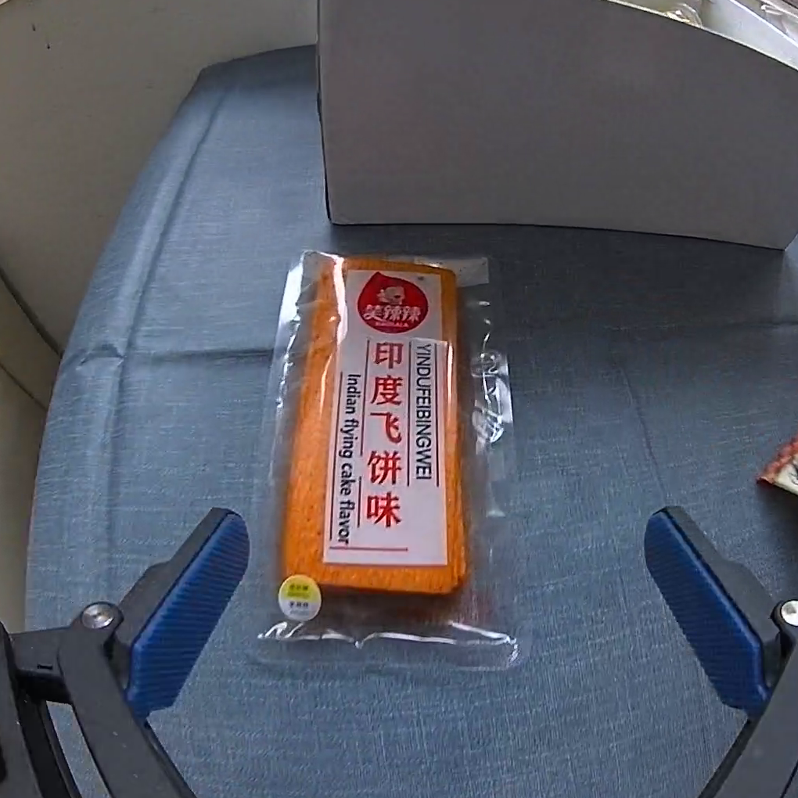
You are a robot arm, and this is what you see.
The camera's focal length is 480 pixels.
What's the orange flying-cake packet at [374, 509]'s width? Use centimeters. Round it. Number only.

5

Range to the orange flying-cake packet at [374, 509]? Use centimeters. Round it. Number only.

14

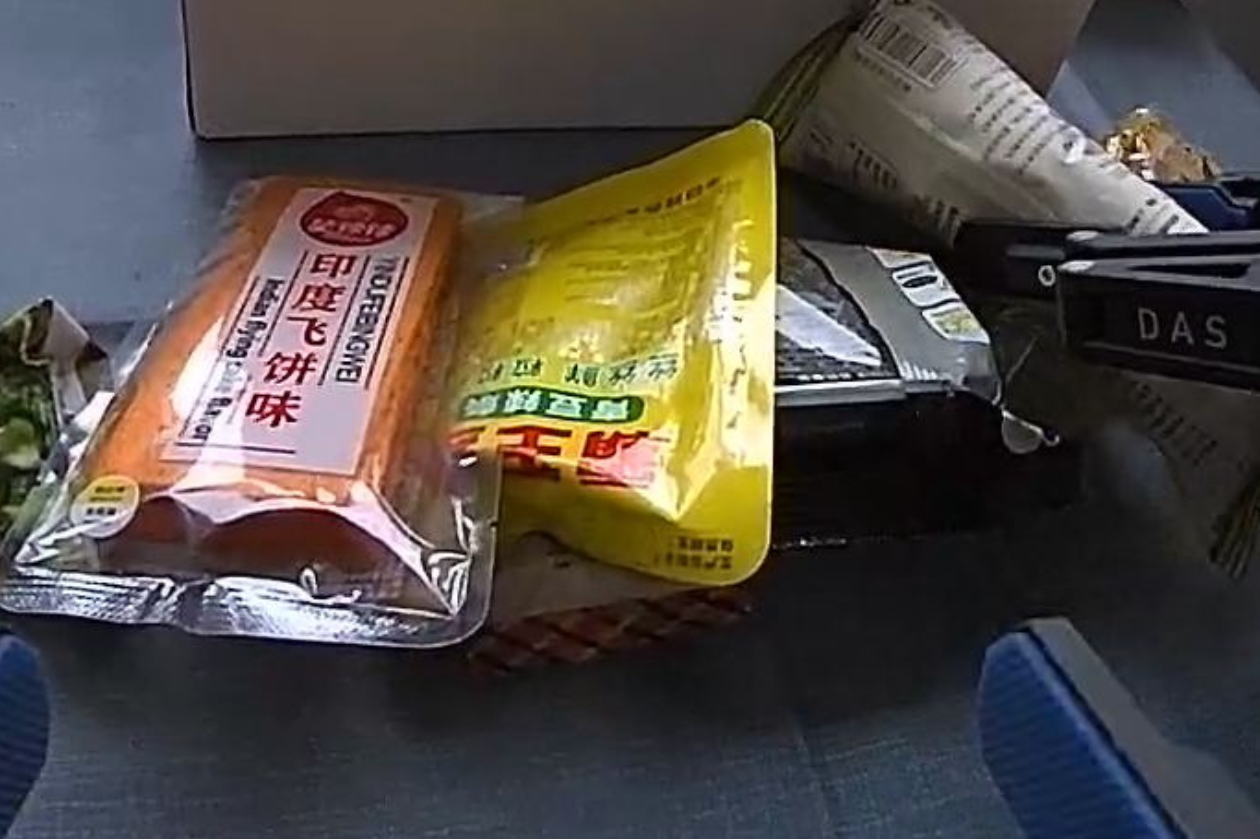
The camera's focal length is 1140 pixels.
What's the crinkled yellow snack bag's width? Use centimeters. Round it. Number only.

7

Range to the crinkled yellow snack bag? Use centimeters. Round it. Number only.

23

